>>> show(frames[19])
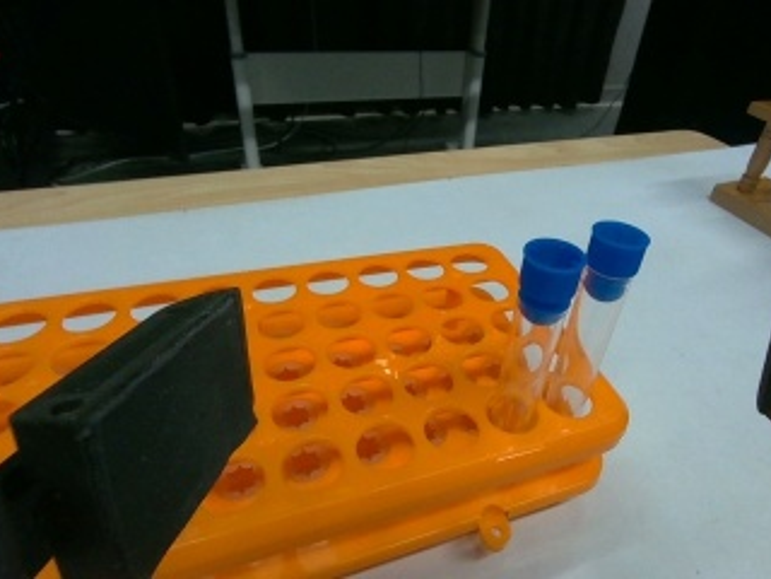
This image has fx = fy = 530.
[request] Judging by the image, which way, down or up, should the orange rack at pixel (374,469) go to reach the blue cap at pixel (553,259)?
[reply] Up.
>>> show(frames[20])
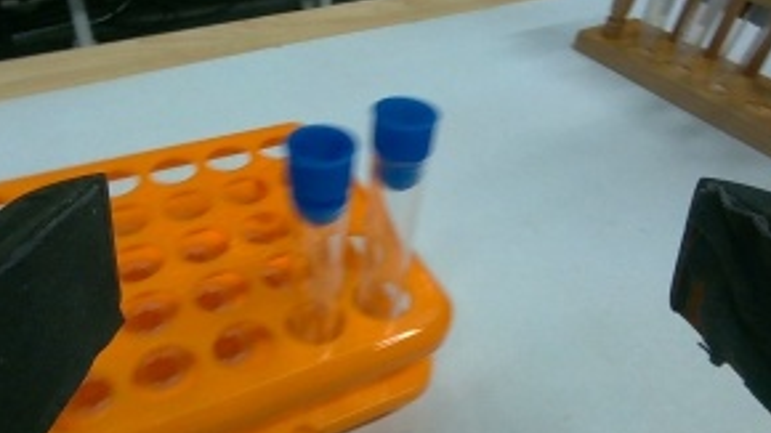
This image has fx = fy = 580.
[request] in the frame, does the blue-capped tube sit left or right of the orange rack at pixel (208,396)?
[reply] Right.
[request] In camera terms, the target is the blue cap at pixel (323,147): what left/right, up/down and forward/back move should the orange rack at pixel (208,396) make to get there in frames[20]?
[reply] Right: 1.2 inches / up: 2.6 inches / back: 0.9 inches.
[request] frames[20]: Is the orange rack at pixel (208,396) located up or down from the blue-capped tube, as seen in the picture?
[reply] Down.
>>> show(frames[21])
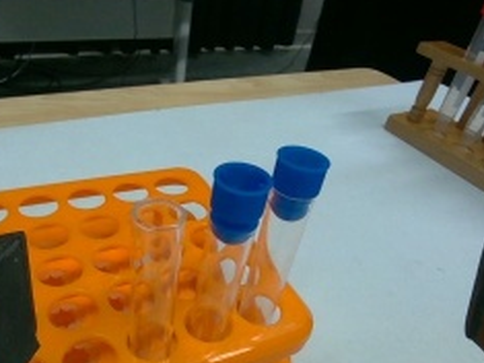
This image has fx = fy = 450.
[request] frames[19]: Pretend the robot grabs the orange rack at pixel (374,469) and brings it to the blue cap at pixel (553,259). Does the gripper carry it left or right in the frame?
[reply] Right.
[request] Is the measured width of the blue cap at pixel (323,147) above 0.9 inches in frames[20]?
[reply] No.
